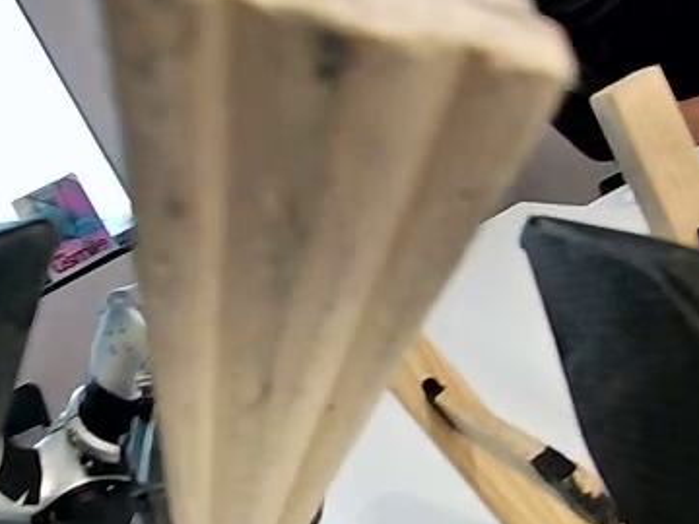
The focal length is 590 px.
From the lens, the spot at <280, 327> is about 8.5 centimetres away.
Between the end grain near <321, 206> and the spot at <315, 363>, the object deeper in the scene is the spot at <315, 363>.
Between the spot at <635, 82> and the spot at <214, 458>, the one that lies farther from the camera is the spot at <635, 82>.
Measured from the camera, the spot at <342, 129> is 6.4 centimetres away.
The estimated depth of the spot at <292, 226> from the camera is 7.2 centimetres.
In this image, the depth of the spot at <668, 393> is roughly 6.6 centimetres.
